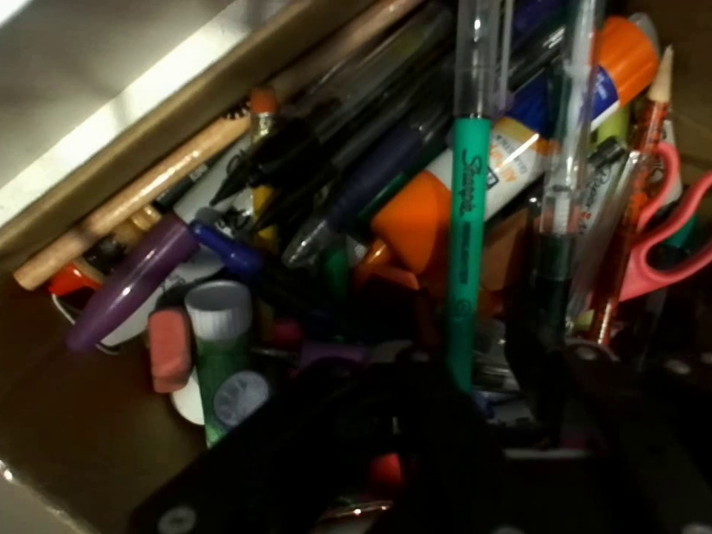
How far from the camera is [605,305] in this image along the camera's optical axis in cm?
19.7

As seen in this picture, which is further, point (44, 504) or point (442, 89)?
point (442, 89)

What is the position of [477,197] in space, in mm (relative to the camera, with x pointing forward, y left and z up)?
(159, -36, 20)

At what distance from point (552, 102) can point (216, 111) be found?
0.326 feet

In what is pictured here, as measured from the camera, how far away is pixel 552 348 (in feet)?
0.424

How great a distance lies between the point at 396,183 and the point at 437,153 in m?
0.018

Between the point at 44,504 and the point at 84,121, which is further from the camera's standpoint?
the point at 84,121

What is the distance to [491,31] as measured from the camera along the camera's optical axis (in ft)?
0.502

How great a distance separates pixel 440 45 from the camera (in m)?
0.164

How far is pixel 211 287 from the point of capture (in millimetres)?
173

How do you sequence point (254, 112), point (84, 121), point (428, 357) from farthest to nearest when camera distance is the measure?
point (84, 121), point (254, 112), point (428, 357)

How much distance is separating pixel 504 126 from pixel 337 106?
56 mm

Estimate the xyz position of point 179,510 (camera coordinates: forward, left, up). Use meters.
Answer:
(0.083, 0.027, -0.037)

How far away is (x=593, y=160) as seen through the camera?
179 mm

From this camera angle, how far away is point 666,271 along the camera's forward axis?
20.3 cm

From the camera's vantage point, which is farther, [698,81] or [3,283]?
[698,81]

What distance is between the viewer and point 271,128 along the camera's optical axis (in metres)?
0.151

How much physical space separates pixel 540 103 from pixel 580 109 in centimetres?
1.3

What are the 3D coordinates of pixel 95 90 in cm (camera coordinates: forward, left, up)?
(18.6, 8.7, 5.9)

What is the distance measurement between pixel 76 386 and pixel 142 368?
32mm

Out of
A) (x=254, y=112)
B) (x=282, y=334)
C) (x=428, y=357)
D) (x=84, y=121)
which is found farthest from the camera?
(x=84, y=121)

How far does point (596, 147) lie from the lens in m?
0.182
